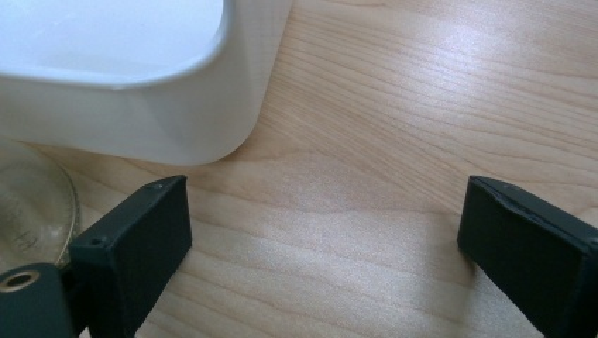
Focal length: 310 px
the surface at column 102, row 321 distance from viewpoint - 60 mm
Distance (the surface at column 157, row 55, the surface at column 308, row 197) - 94 mm
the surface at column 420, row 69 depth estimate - 134 mm
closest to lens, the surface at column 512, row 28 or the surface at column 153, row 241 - The surface at column 153, row 241
